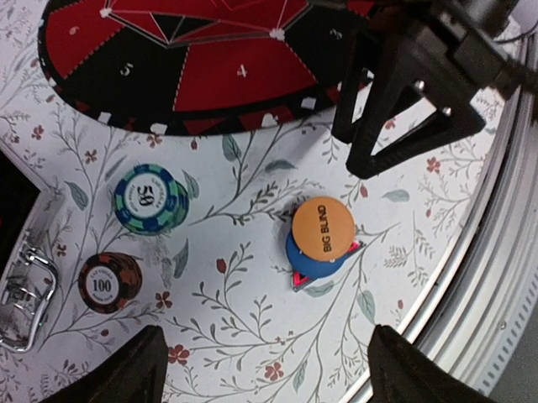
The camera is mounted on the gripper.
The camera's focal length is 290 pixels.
### Please estimate the fingertips' distance from the small red-black triangle at 300,281. Roughly is fine. Tell me briefly.
Looks like 0.12 m.

### quick check: the blue button at 303,256 left or right of the tool tip
Answer in a sentence.
For the blue button at 303,256, it's right.

### How far forward is the blue button at 303,256, measured from the fingertips along where the gripper points? Roughly is fine. Tell me briefly.
0.10 m ahead.

